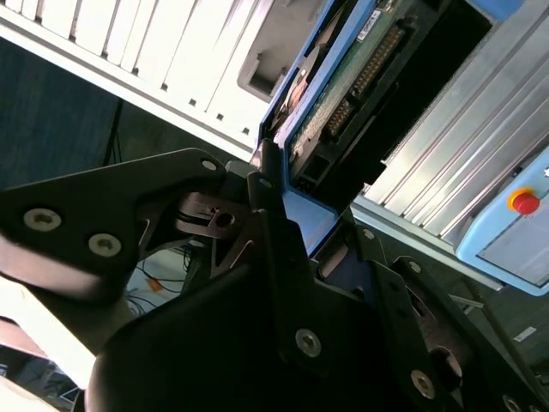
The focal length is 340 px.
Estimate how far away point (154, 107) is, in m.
0.449
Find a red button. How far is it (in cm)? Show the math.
Pixel: (525, 203)
Opposite edges: (518, 195), (534, 211)
Apparent span = √((534 − 518)² + (211 − 195)²) = 23 px
Actual span ≈ 2.9 cm
Depth = focal length × actual span / apparent span = 340 × 2.9 / 23 = 42.9 cm
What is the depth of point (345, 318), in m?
0.086
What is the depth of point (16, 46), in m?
1.170
